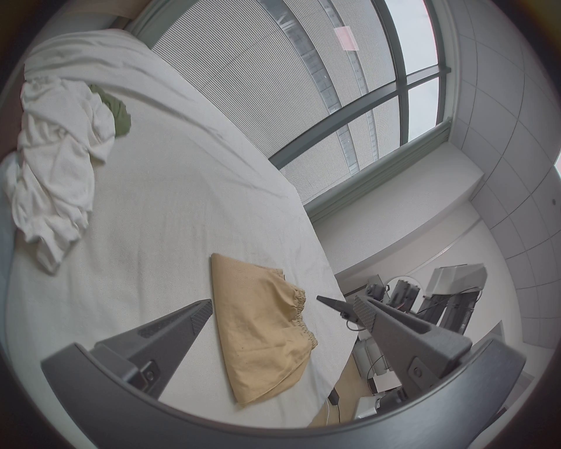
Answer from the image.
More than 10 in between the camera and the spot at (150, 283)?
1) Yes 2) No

2)

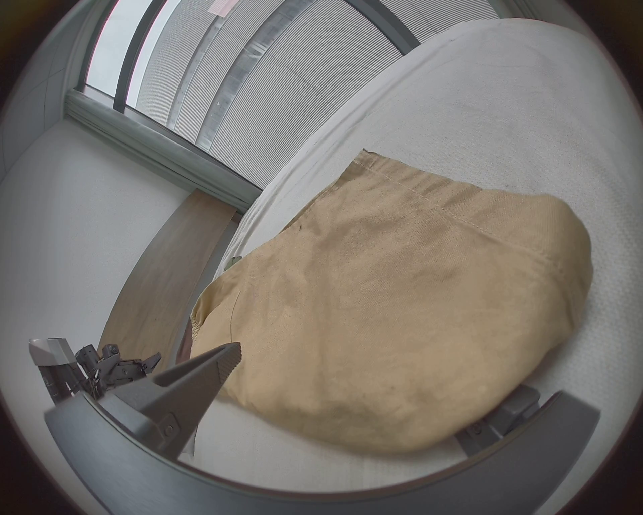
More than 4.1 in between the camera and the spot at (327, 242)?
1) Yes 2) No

1)

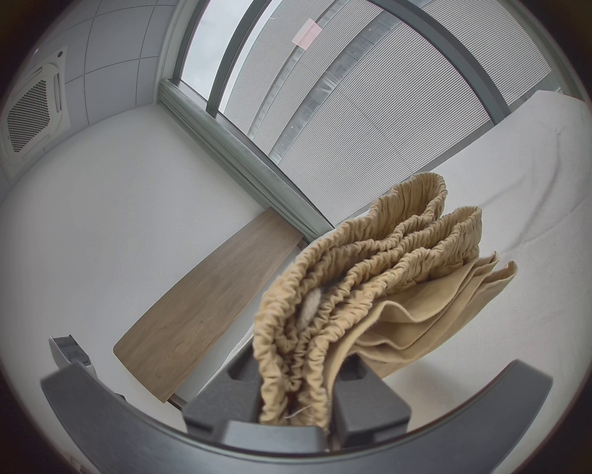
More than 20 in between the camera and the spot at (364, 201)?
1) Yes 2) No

1)

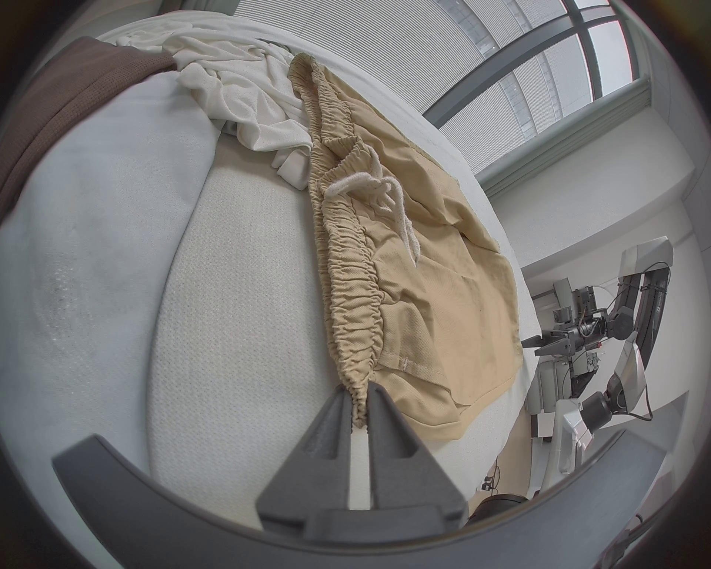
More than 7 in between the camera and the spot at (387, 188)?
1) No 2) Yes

1)

